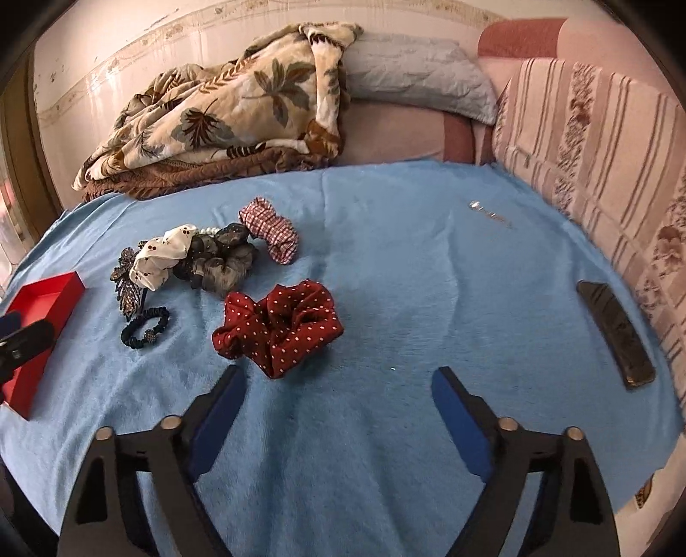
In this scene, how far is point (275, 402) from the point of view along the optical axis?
0.17 m

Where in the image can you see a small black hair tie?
[145, 328]

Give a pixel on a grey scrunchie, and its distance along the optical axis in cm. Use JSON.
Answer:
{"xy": [223, 261], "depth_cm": 24.5}

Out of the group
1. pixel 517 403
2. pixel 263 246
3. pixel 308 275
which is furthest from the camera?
pixel 263 246

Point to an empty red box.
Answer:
(39, 313)

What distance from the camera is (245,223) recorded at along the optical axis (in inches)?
10.58

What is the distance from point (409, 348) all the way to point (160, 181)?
654mm

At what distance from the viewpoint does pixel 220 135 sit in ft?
1.38

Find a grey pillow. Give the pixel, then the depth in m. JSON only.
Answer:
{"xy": [416, 81], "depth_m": 0.403}

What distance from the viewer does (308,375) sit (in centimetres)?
18.4

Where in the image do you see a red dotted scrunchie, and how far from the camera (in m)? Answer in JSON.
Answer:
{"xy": [279, 325], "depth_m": 0.189}

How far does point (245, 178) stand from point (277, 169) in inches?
2.85

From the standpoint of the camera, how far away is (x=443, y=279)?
251 mm

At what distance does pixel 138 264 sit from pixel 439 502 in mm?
300

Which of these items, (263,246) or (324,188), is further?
(324,188)

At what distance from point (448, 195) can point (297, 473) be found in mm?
437

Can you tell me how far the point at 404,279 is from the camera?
254 mm

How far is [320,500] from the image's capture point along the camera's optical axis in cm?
11.9

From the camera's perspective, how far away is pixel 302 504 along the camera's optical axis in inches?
4.59

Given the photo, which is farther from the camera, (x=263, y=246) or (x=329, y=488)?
(x=263, y=246)

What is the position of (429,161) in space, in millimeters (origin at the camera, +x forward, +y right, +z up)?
(533, 214, 314)

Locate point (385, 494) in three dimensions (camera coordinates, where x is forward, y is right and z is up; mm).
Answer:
(120, 27, -116)

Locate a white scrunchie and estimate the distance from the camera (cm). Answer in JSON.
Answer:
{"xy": [160, 256], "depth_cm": 19.9}
